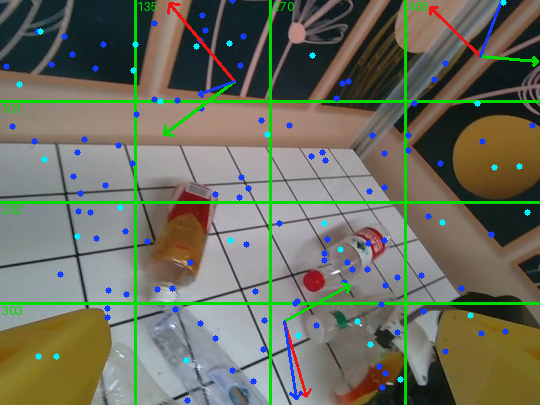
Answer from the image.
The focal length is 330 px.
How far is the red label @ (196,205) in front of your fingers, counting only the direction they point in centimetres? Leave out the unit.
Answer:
34.9
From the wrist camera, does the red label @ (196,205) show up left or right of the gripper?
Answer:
left
